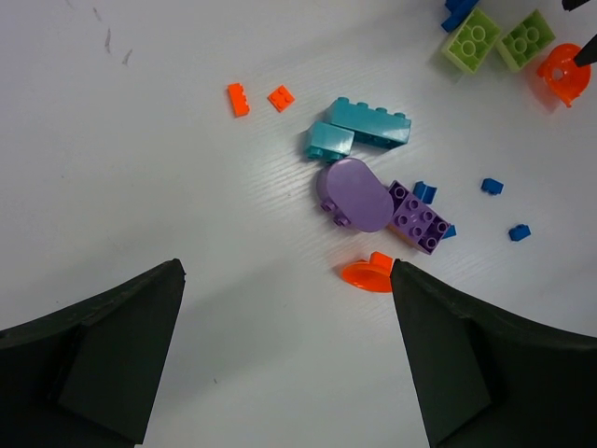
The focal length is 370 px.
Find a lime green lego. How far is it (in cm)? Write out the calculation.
Pixel: (469, 44)
Endpoints: (458, 29), (487, 53)
Span in pixels = √((487 − 458)² + (53 − 29)²) = 38 px
Actual span ≈ 3.3 cm
Distance from the camera = focal length × actual span / span in pixels = 370 × 3.3 / 38 = 32.1 cm
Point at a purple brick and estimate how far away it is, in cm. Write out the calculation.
Pixel: (415, 221)
Endpoints: (399, 234), (423, 203)
Span in pixels = √((423 − 399)² + (234 − 203)²) = 39 px
Actual span ≈ 3.3 cm
Distance from the camera = focal length × actual span / span in pixels = 370 × 3.3 / 39 = 31.3 cm
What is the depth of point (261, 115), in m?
0.294
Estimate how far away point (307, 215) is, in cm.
30.3
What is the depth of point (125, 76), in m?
0.274
